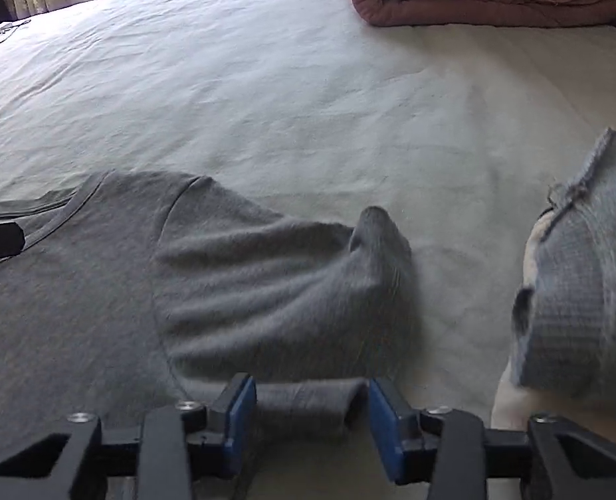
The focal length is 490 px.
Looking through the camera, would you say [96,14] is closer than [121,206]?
No

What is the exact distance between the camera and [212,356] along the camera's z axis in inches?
9.03

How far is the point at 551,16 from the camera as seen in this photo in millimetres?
608

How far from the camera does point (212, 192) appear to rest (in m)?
0.334

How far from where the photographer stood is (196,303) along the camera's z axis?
0.262 meters

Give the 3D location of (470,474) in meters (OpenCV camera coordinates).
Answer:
(0.025, 0.035, 0.068)

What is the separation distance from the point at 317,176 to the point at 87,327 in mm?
188

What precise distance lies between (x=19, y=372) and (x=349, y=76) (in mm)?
410

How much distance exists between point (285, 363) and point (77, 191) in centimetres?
24.5

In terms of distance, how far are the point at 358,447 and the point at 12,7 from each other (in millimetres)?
2727

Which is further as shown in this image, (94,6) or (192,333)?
(94,6)

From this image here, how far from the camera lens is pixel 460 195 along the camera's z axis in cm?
31.8

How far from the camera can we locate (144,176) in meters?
0.354

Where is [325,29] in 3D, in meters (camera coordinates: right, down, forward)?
(0.024, -0.304, 0.635)

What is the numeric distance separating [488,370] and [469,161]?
18.3 centimetres

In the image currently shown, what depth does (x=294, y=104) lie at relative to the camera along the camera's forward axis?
17.71 inches

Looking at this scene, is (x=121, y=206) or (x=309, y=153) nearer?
(x=121, y=206)

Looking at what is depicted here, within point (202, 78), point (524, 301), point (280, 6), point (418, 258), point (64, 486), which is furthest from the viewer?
point (280, 6)

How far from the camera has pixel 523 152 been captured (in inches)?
13.89

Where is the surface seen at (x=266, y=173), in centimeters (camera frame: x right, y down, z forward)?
(-3.1, -5.7, 36.3)

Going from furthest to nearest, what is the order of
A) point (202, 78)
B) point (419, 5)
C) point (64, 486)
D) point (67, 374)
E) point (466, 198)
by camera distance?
point (419, 5) → point (202, 78) → point (466, 198) → point (67, 374) → point (64, 486)

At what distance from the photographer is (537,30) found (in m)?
0.599

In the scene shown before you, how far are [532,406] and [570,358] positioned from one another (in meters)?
0.048
